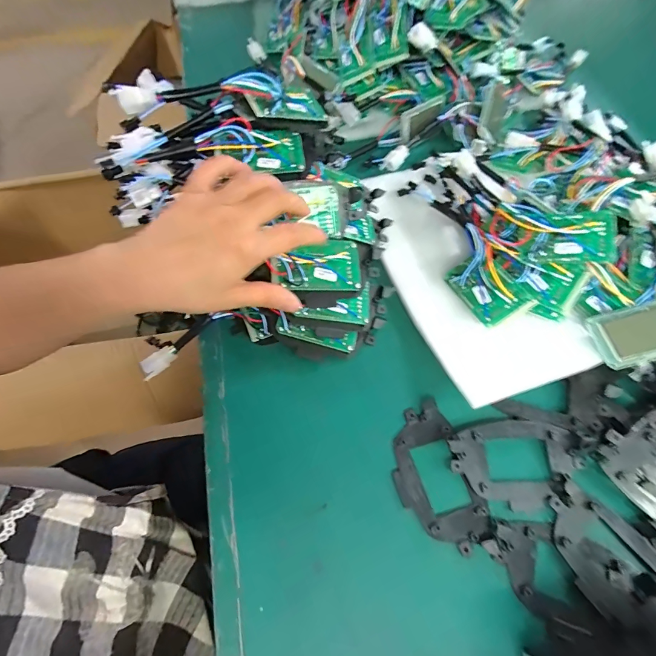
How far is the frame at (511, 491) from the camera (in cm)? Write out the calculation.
Opposite edges: (450, 466), (575, 466)
Real size ~ 10.5 cm
Size in the image = 575 - 450 = 125 px
Focal length ~ 360 px
Distance = focal length * real size / size in the image = 360 * 10.5 / 125 = 30.2 cm
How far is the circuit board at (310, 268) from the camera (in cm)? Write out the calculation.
Opposite edges: (268, 265), (361, 265)
Real size ~ 8.5 cm
Size in the image = 361 - 268 = 93 px
Distance = focal length * real size / size in the image = 360 * 8.5 / 93 = 32.9 cm
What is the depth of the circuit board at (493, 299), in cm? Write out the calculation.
Opposite edges: (464, 261), (511, 316)
Real size ~ 7.1 cm
Size in the image = sqrt((511 - 464)**2 + (316 - 261)**2) = 72 px
Distance = focal length * real size / size in the image = 360 * 7.1 / 72 = 35.5 cm
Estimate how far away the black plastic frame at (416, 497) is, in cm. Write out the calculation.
Opposite edges: (405, 410), (469, 555)
Real size ~ 13.3 cm
Size in the image = sqrt((469 - 405)**2 + (555 - 410)**2) = 158 px
Distance = focal length * real size / size in the image = 360 * 13.3 / 158 = 30.3 cm
